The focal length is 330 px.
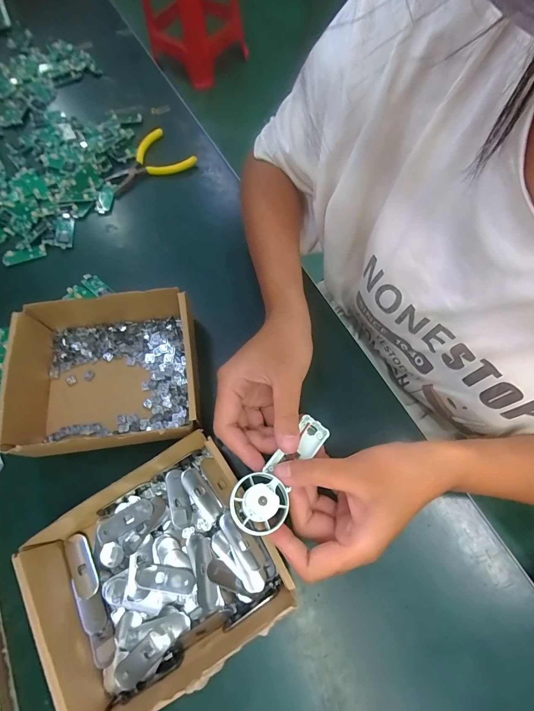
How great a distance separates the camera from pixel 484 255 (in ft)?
0.73

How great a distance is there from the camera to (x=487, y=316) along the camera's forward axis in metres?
0.24

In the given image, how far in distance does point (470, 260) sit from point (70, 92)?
65.3cm

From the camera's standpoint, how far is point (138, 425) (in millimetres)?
316

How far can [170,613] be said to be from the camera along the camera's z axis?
0.25m

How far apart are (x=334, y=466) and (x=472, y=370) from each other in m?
0.15

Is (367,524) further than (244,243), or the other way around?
(244,243)

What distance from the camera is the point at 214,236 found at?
0.43 m

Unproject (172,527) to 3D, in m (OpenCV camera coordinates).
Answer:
(-0.084, 0.153, 0.282)

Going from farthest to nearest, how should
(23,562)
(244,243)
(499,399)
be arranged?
(244,243)
(499,399)
(23,562)

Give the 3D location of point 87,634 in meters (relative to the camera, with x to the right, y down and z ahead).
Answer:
(-0.139, 0.217, 0.242)

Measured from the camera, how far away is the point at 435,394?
0.34 m

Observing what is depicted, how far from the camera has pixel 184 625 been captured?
0.818ft

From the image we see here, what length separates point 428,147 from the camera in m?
0.23

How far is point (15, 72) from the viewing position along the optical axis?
0.54 metres

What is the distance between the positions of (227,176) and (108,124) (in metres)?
0.20

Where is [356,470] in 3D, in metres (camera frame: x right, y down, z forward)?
(0.061, 0.079, 0.222)

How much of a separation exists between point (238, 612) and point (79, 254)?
0.42m

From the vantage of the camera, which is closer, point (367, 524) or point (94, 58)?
point (367, 524)

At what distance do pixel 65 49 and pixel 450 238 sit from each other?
703mm

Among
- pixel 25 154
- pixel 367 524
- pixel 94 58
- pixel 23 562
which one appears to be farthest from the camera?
pixel 94 58

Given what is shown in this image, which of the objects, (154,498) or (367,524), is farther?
(154,498)

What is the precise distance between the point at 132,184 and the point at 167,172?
5.1 cm
